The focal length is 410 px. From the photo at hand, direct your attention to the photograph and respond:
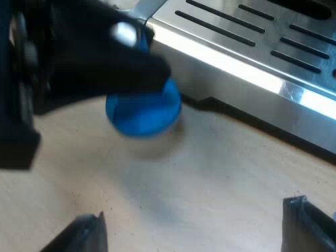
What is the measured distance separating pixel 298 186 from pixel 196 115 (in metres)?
0.096

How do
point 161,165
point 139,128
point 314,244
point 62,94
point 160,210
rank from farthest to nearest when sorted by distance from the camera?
1. point 161,165
2. point 160,210
3. point 139,128
4. point 62,94
5. point 314,244

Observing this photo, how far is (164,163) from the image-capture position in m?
0.302

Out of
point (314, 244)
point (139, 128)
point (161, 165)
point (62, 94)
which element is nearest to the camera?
point (314, 244)

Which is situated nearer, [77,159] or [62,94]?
[62,94]

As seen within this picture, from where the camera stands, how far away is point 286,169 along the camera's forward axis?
29.5 centimetres

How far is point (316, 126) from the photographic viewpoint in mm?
267

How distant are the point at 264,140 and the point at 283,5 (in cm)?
10.6

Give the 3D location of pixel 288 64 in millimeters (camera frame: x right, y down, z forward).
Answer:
(82, -42, 278)

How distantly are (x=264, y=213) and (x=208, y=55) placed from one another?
117mm

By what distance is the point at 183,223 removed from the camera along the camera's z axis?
275mm

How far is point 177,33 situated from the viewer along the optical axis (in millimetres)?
300

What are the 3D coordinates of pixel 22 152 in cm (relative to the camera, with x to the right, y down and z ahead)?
(-5.7, 1.1, 16.6)

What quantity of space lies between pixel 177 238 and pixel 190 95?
0.109 meters

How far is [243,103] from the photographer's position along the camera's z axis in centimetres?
28.9

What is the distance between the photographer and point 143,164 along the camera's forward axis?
0.302 metres

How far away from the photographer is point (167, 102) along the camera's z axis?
266 mm

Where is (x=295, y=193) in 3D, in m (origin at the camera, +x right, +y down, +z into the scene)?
(0.090, 0.048, 0.284)

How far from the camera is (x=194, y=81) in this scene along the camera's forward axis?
0.994ft

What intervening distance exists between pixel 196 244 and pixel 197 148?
0.075 metres

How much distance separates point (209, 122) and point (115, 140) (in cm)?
7.5

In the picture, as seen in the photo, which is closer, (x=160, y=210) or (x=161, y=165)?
(x=160, y=210)

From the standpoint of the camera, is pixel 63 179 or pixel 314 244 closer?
pixel 314 244
